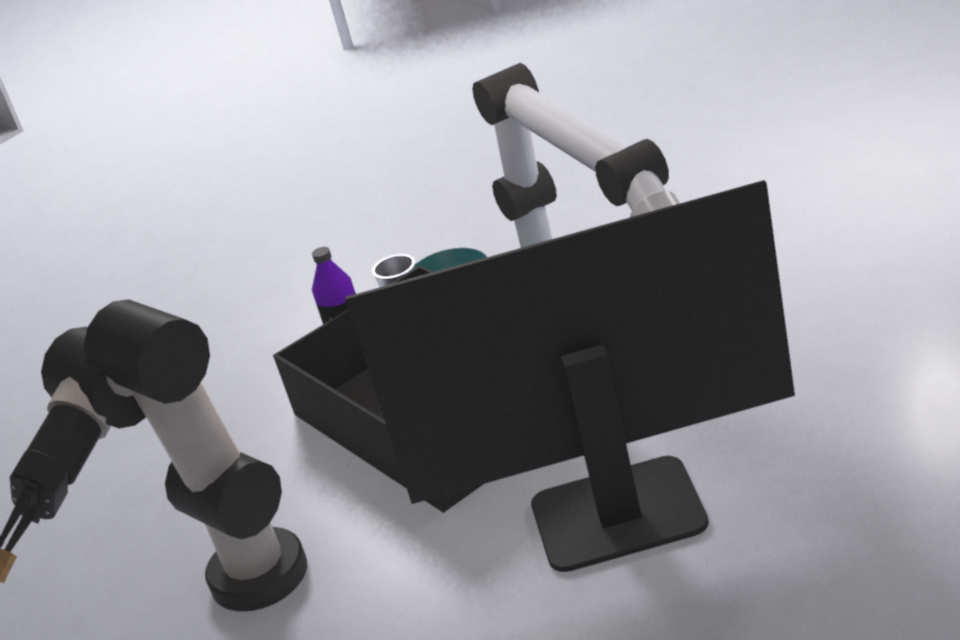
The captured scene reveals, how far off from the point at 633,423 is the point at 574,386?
0.12 meters

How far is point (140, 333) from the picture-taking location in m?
1.77

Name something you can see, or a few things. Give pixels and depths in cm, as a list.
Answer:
- monitor (584, 365): 183.4 cm

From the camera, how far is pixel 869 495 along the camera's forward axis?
6.321 ft

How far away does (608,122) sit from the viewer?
9.872 feet

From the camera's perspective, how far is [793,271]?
2.40 m

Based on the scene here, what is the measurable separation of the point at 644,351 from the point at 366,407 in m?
0.62

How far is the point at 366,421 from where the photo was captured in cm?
214.4

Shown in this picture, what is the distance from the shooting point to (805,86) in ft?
9.67

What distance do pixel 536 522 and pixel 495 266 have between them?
1.391 ft

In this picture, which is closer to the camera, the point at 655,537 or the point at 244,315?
the point at 655,537

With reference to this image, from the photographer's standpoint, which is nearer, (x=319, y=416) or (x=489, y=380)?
(x=489, y=380)

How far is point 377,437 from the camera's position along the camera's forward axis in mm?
2142

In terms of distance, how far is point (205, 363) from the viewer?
1.83 metres

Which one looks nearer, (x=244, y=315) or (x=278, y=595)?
(x=278, y=595)

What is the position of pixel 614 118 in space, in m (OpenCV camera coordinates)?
(0.276, -0.413, 3.018)

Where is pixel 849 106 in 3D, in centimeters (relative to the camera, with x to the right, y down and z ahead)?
(71.1, -41.1, 283.5)

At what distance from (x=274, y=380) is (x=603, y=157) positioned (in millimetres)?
704
